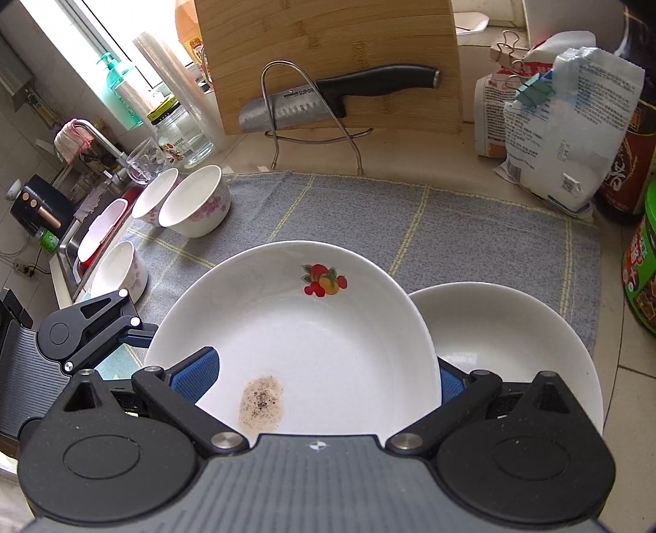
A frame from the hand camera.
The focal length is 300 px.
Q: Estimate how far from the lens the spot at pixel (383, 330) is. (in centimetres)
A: 13.1 centimetres
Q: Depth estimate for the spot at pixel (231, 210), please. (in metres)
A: 0.390 metres
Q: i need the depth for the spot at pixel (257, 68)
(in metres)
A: 0.310 metres
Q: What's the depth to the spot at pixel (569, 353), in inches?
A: 5.1 inches
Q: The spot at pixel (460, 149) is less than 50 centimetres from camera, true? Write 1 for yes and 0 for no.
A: 1
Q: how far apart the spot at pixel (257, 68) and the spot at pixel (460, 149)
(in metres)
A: 0.263 metres
